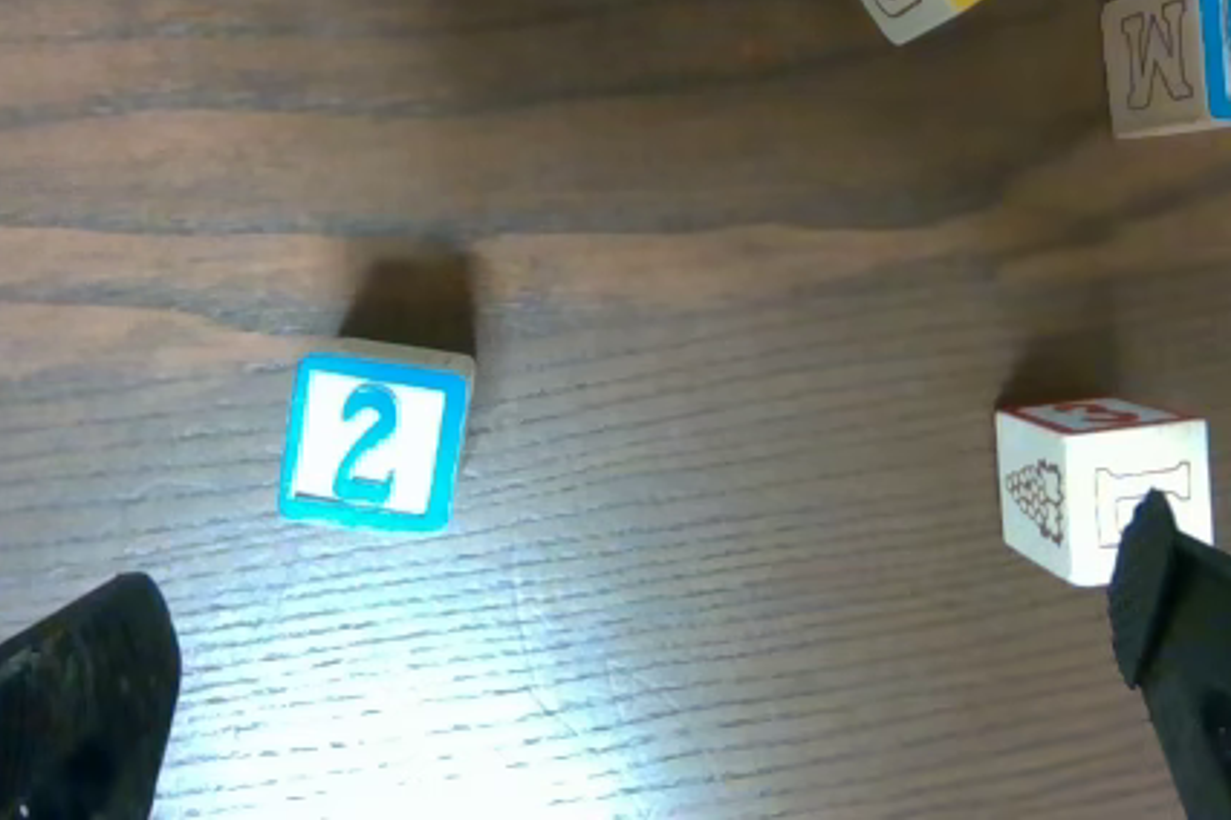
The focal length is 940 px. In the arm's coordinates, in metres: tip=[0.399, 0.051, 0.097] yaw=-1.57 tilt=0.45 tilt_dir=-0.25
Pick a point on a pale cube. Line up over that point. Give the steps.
Pale cube: pixel (1096, 483)
Spot straight below the gripper: (568, 465)
Error right in the picture ~ 0.101 m
Error up in the picture ~ -0.001 m
Picture right, in the arm's axes = (cos(yaw), sin(yaw)) = (cos(-1.57), sin(-1.57)) = (0.001, -1.000)
Picture up, in the arm's axes = (-sin(yaw), cos(yaw)) = (1.000, 0.001)
Move = error right * picture right + error up * picture up = 0.101 * (0.001, -1.000) + (-0.001) * (1.000, 0.001) = (-0.001, -0.101) m
Goal = tip + move = (0.399, 0.051) + (-0.001, -0.101) = (0.398, -0.050) m
Distance to move = sqrt((-0.001)**2 + (-0.101)**2) = 0.101 m
Lined up to begin with (within 0.02 m)? 0.101 >= 0.02, so no
